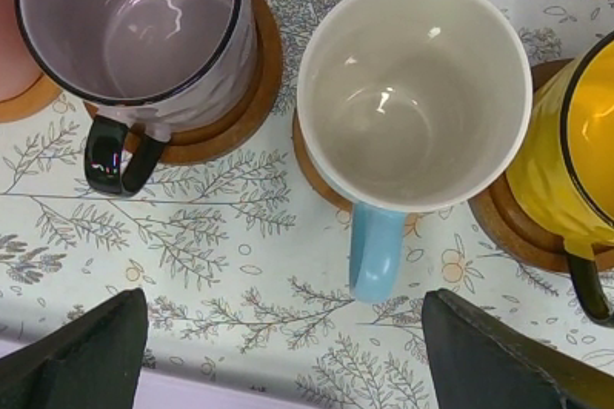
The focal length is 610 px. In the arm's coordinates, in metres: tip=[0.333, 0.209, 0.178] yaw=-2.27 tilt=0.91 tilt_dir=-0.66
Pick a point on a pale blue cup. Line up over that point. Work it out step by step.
Pale blue cup: at (413, 100)
Going straight down, the gripper lands at: (307, 277)
Gap right in the picture ≈ 0.055 m
Gap up in the picture ≈ 0.090 m
Picture right, in the arm's axes = (cos(yaw), sin(yaw)) = (cos(-2.27), sin(-2.27)) = (-0.644, -0.765)
Picture up, in the arm's axes = (-sin(yaw), cos(yaw)) = (0.765, -0.644)
Move = gap right * picture right + gap up * picture up = 0.055 * (-0.644, -0.765) + 0.090 * (0.765, -0.644) = (0.033, -0.100) m
Target = tip + move = (0.333, 0.209) + (0.033, -0.100) = (0.366, 0.109) m
Length of the move = sqrt(0.033^2 + (-0.100)^2) = 0.105 m
Lined up before moving (within 0.02 m)? 0.105 >= 0.02, so no
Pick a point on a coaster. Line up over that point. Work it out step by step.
Coaster: at (499, 214)
Going straight down, the gripper lands at: (307, 277)
Gap right in the picture ≈ 0.098 m
Gap up in the picture ≈ 0.031 m
Picture right, in the arm's axes = (cos(yaw), sin(yaw)) = (cos(-2.27), sin(-2.27)) = (-0.644, -0.765)
Picture up, in the arm's axes = (-sin(yaw), cos(yaw)) = (0.765, -0.644)
Move = gap right * picture right + gap up * picture up = 0.098 * (-0.644, -0.765) + 0.031 * (0.765, -0.644) = (-0.039, -0.095) m
Target = tip + move = (0.333, 0.209) + (-0.039, -0.095) = (0.294, 0.114) m
Length of the move = sqrt((-0.039)^2 + (-0.095)^2) = 0.103 m
Lined up before moving (within 0.02 m)? 0.103 >= 0.02, so no
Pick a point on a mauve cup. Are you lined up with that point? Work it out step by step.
Mauve cup: at (133, 0)
Going straight down, the gripper lands at: (307, 277)
Gap right in the picture ≈ -0.086 m
Gap up in the picture ≈ 0.139 m
Picture right, in the arm's axes = (cos(yaw), sin(yaw)) = (cos(-2.27), sin(-2.27)) = (-0.644, -0.765)
Picture up, in the arm's axes = (-sin(yaw), cos(yaw)) = (0.765, -0.644)
Move = gap right * picture right + gap up * picture up = -0.086 * (-0.644, -0.765) + 0.139 * (0.765, -0.644) = (0.162, -0.024) m
Target = tip + move = (0.333, 0.209) + (0.162, -0.024) = (0.495, 0.185) m
Length of the move = sqrt(0.162^2 + (-0.024)^2) = 0.164 m
Lined up (within 0.02 m)? 0.164 >= 0.02, so no
